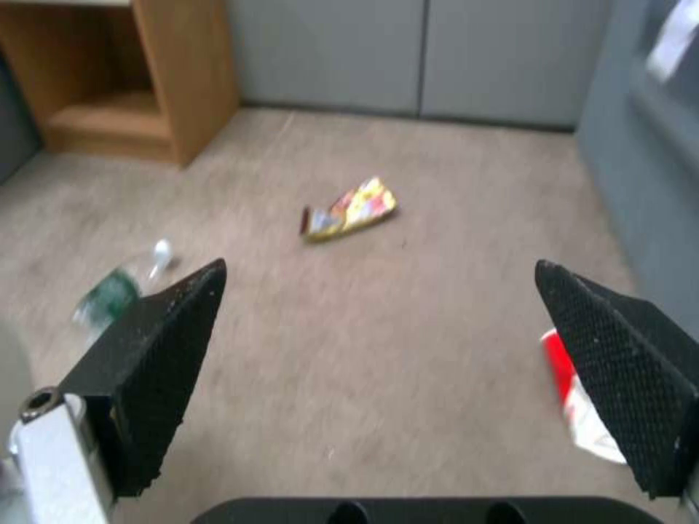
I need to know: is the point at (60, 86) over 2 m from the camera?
No.
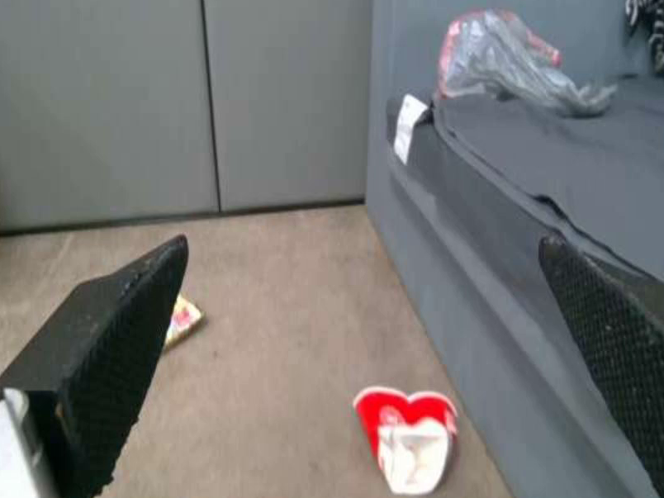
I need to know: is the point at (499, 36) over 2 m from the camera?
No.
